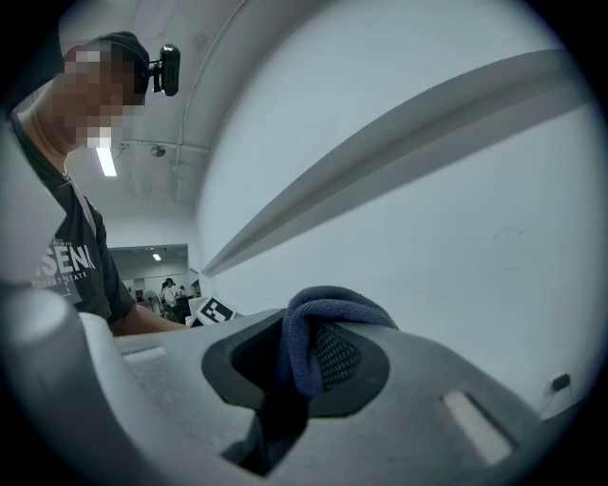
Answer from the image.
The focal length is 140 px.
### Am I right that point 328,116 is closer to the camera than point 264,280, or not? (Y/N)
Y

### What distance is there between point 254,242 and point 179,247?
Around 2.494 m

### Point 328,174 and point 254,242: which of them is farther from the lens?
Point 254,242

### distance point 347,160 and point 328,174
Around 0.090 m

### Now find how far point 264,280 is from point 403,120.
Around 1.110 m

